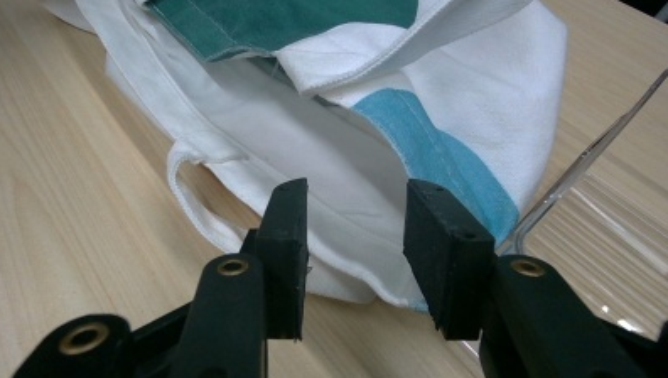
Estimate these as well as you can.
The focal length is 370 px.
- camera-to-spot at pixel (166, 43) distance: 230mm
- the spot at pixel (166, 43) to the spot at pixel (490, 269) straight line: 236mm
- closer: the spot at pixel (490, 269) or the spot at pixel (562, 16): The spot at pixel (490, 269)
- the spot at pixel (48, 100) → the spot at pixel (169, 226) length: 123mm
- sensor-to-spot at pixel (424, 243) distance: 89mm
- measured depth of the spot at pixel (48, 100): 219mm
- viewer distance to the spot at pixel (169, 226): 184mm
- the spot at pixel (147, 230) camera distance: 181mm
